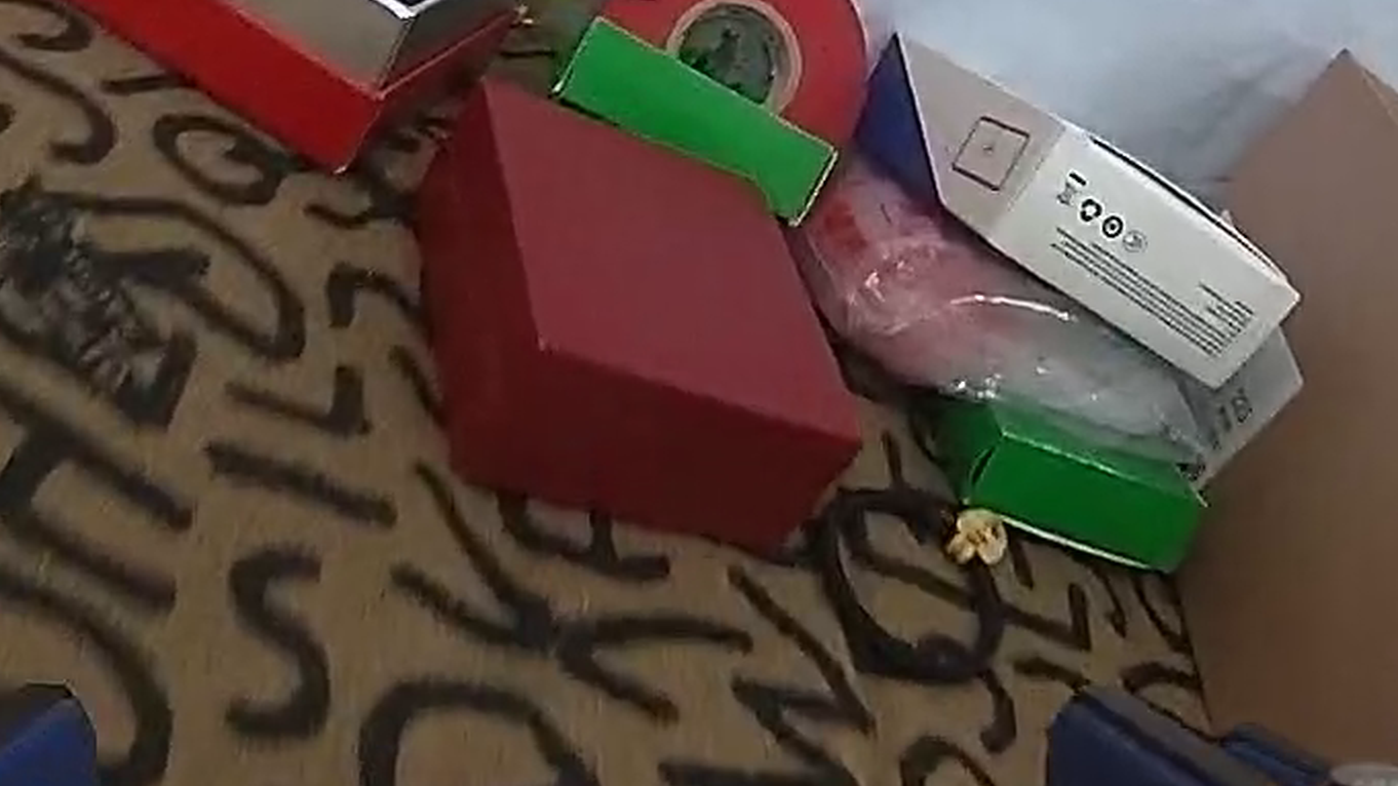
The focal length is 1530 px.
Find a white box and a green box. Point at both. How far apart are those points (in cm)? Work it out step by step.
White box: pixel (1101, 224), depth ≈ 31.6 cm
Green box: pixel (690, 111), depth ≈ 32.8 cm
Difference in the image plane ≈ 9.2 cm
Depth difference = 32.8 - 31.6 = 1.2 cm
Distance = sqrt(difference in the image plane^2 + depth difference^2) = sqrt(9.2^2 + 1.2^2) = 9.3 cm
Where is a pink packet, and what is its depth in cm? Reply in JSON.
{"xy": [916, 265], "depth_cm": 33.0}
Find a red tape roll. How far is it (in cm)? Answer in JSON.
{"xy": [762, 9], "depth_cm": 38.9}
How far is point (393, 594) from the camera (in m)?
0.23
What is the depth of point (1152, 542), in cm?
33.9
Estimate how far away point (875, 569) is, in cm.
30.1
